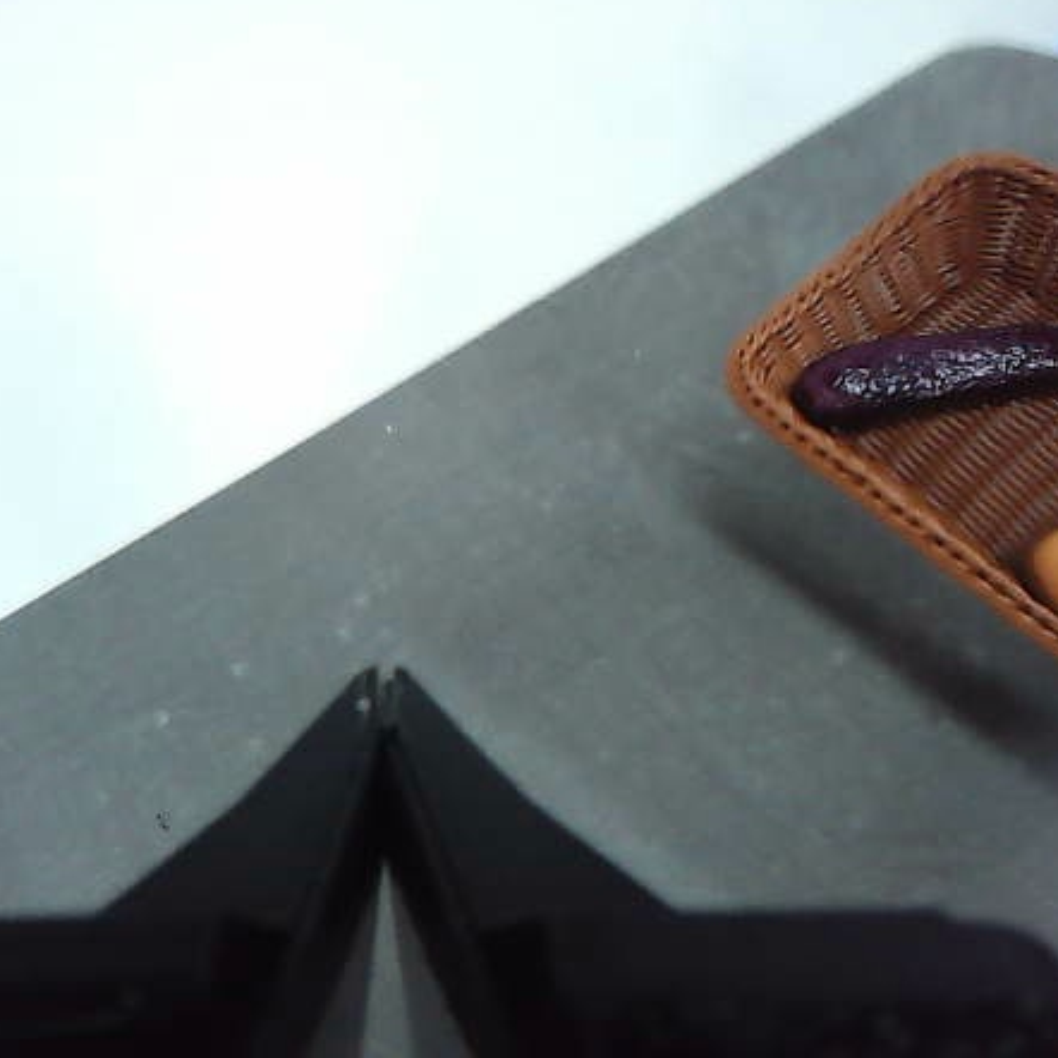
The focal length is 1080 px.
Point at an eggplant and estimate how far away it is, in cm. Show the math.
Position in the image: (951, 372)
Edge pixels: (952, 332), (966, 403)
Size in pixels = sqrt((966 - 952)^2 + (403 - 332)^2) = 72 px
Actual size ≈ 3.8 cm
Distance = focal length * actual size / size in pixels = 1080 * 3.8 / 72 = 57.0 cm
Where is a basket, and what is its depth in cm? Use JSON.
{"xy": [987, 245], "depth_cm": 63.1}
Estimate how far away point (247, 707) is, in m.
0.764
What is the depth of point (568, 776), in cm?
65.0
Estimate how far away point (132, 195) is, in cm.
76.9
